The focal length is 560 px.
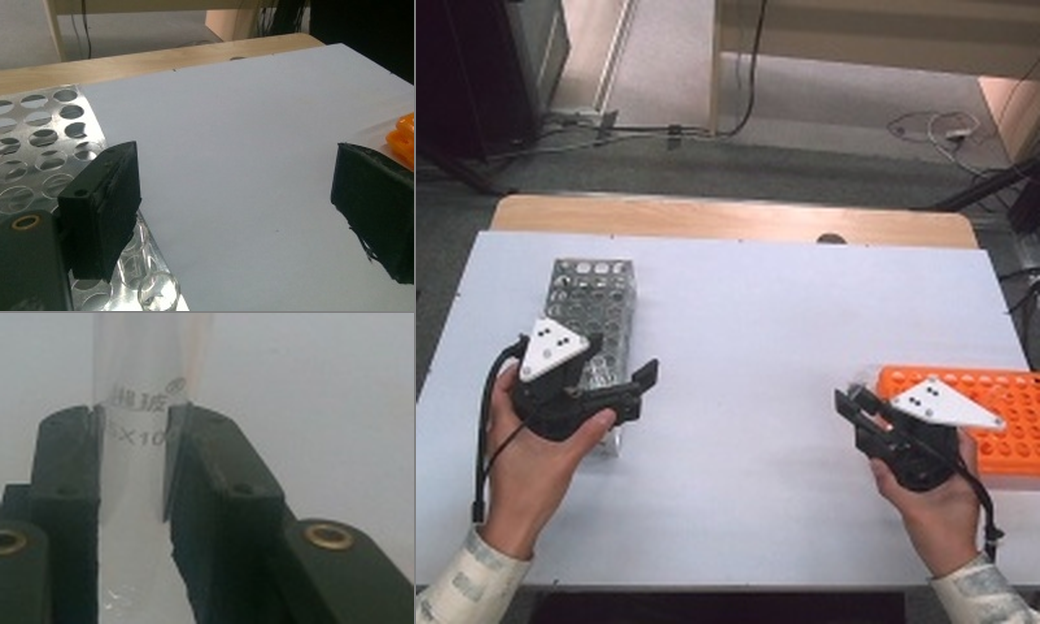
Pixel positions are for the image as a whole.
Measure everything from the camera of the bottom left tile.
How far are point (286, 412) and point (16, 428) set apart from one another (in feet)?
0.432

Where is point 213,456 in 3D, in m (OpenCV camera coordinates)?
(0.001, -0.002, 0.089)

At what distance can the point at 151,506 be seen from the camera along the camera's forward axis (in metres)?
0.098

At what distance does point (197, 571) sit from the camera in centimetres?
8.9

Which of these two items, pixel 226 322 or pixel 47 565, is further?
pixel 226 322

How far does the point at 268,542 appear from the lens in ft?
0.272

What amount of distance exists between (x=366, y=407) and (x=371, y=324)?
0.248 ft

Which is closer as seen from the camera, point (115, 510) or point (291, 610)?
point (291, 610)

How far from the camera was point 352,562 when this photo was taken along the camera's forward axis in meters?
0.074

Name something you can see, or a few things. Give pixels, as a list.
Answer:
- clear glass test tube [154,345]

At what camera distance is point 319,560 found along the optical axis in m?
0.073

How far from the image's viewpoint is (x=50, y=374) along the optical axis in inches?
11.42

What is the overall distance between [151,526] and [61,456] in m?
0.023

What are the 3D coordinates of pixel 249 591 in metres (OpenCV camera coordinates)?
(0.006, 0.018, 0.085)

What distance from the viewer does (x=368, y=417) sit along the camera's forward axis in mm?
291

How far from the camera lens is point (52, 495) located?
0.075 m

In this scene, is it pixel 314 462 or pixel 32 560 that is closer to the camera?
pixel 32 560
